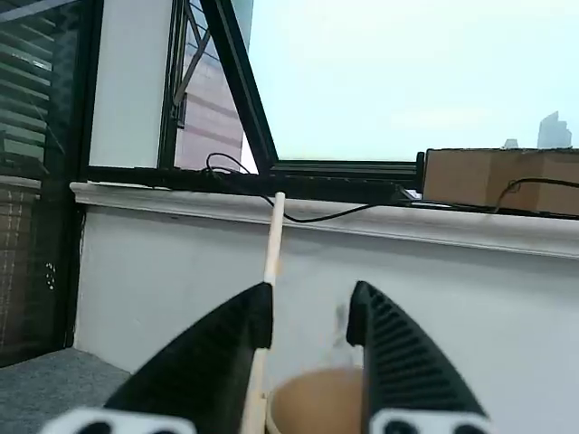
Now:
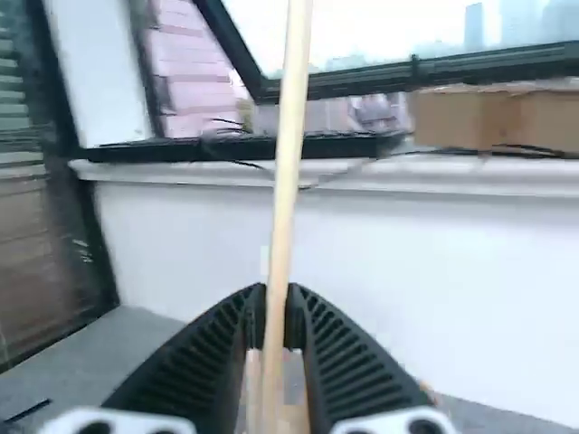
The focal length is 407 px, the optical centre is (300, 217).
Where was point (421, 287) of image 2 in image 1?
hidden
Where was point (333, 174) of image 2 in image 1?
[337, 213]
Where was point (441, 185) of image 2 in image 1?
[446, 235]
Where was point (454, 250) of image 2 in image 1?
[453, 314]
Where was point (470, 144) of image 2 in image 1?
[478, 200]
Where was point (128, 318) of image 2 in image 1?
[74, 362]
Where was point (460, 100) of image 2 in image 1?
[471, 157]
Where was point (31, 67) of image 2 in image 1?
[62, 88]
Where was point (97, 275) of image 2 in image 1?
[54, 307]
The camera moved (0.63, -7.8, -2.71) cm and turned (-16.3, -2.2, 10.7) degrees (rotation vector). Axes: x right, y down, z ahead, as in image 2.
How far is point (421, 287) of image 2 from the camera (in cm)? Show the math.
Match in image 1: hidden, so can't triangulate
Estimated depth ≈ 42.3 cm
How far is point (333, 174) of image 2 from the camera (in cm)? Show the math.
Match in image 1: (337, 213)
Lens distortion: small
Without the rotation = (337, 213) rotated by (16.3, 2.2, -10.7) degrees = (342, 85)
Shift in y = 85 - 174 = -89 px
Pixels from centre = 85 - 217 = -132 px
Depth = (focal length * move down - pixels from centre * move ahead) / shift = (407 * (-7.8) - (-132) * (-2.71)) / (-89) = (-3174.6 - 357.72) / (-89) = -3532.32 / (-89) = 39.7 cm
